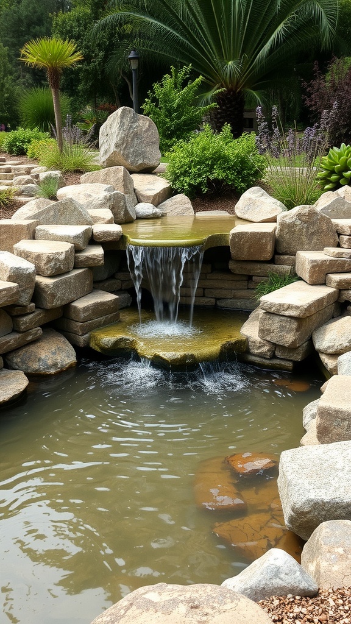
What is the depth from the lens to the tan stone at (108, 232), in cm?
677.3
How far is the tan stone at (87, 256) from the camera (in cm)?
633.6
